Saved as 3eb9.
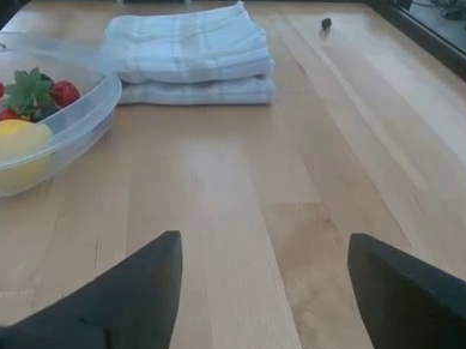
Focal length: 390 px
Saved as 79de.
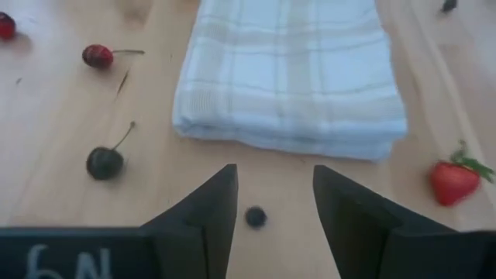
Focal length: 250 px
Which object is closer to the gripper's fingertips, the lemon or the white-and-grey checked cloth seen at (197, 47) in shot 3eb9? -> the lemon
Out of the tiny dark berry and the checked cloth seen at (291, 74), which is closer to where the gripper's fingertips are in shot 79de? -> the tiny dark berry
